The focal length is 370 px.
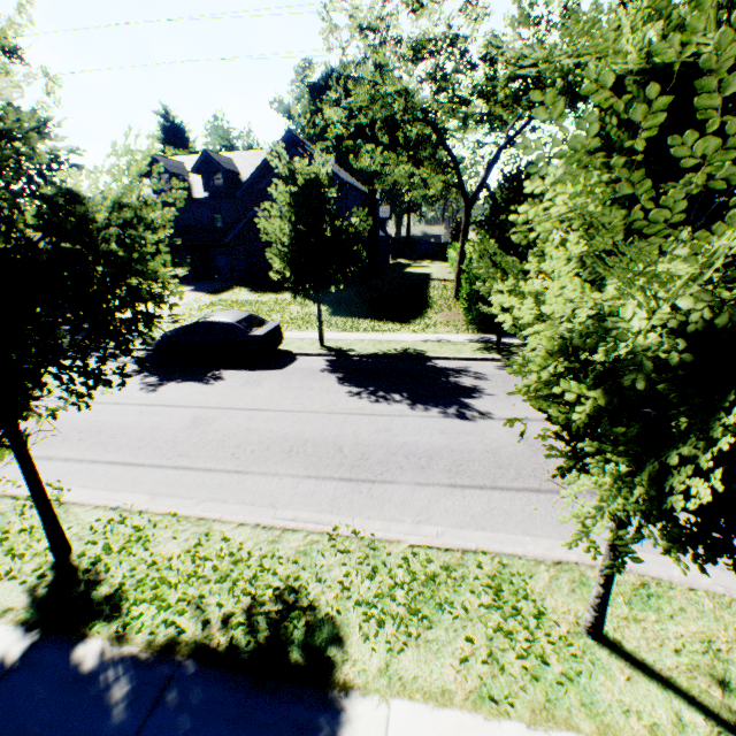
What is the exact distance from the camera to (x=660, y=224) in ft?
5.44

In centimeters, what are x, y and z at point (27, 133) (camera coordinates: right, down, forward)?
(-393, -270, 424)

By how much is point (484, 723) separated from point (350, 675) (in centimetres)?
131

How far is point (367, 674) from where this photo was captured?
3.75 m

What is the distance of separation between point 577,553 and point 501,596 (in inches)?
60.6

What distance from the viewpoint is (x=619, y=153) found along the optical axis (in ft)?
9.15

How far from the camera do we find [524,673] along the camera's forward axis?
12.2 ft

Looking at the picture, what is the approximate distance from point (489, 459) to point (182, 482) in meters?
6.03

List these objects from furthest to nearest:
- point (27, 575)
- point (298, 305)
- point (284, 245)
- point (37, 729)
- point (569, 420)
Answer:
point (298, 305)
point (284, 245)
point (27, 575)
point (37, 729)
point (569, 420)

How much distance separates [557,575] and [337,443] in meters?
4.75

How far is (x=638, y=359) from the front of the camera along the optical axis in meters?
1.97

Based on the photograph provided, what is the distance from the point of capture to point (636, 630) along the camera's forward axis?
161 inches

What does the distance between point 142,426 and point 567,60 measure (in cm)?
1039

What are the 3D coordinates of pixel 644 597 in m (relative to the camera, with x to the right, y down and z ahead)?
(3.34, 2.77, 4.45)

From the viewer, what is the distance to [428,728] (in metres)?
3.33

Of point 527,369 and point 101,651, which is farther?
point 101,651

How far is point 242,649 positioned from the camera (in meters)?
4.02

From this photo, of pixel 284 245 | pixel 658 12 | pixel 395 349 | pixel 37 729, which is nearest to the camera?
pixel 658 12

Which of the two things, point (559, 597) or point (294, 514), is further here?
point (294, 514)

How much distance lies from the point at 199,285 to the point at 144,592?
2926 centimetres

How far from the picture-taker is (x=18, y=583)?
488cm

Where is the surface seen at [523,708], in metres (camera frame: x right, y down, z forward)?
(1.46, 3.19, 3.44)

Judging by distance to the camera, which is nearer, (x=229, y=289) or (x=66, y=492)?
(x=66, y=492)
